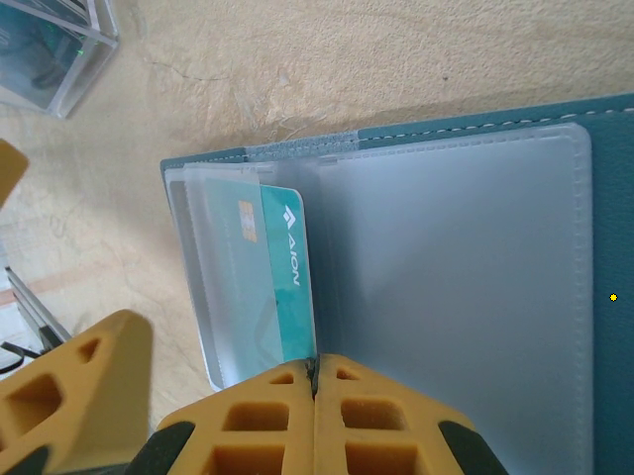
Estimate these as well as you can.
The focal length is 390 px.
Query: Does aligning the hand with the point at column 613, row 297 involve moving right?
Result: yes
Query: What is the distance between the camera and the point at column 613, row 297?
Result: 6.5cm
